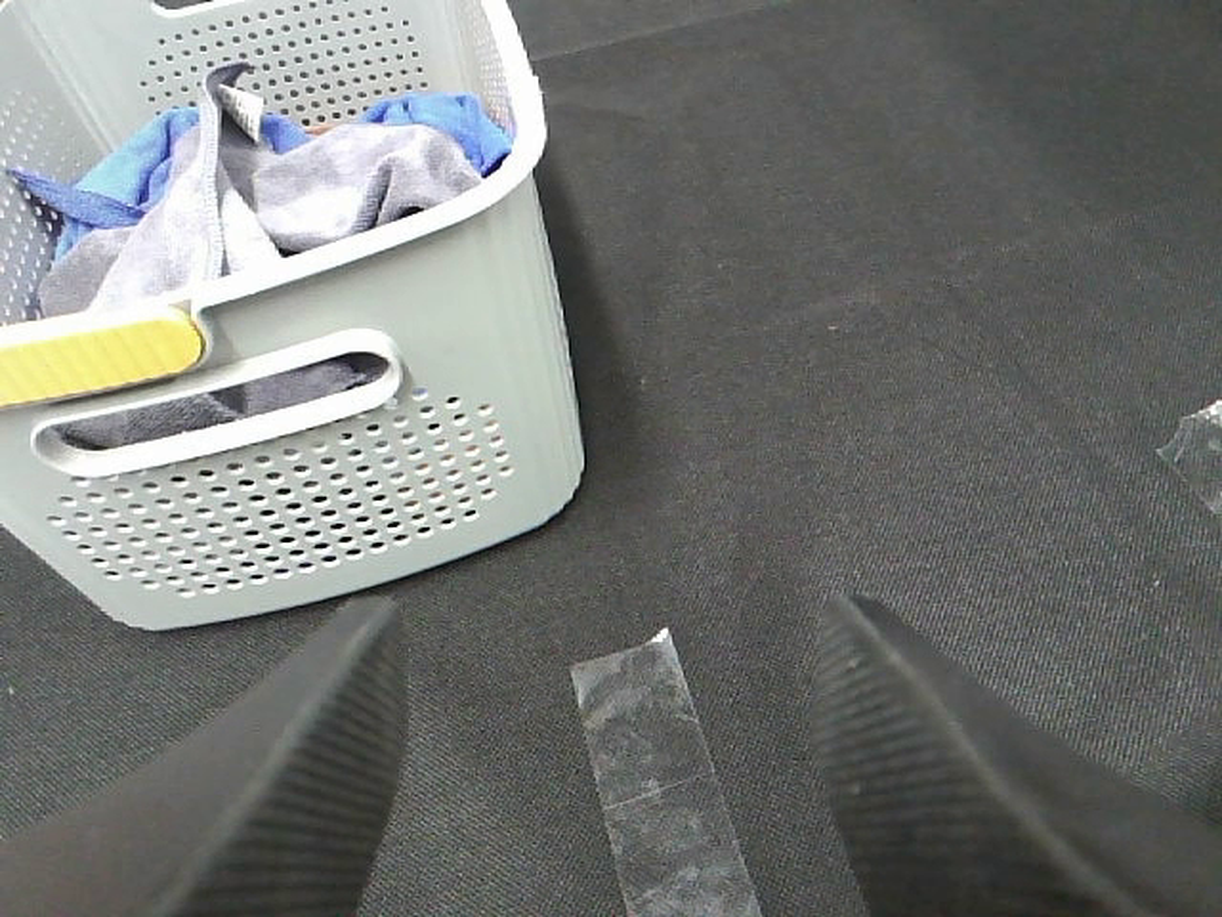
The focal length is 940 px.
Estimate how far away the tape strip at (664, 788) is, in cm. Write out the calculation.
True span ≈ 4.5 cm
Edges: (602, 809), (714, 772)
Span in the image = sqrt((714 - 602)^2 + (809 - 772)^2) = 118 px
Distance from the camera = focal length * true span / span in the image = 940 * 4.5 / 118 = 35.8 cm
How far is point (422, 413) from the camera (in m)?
0.35
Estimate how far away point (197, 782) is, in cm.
7.6
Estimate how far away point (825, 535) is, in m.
0.42
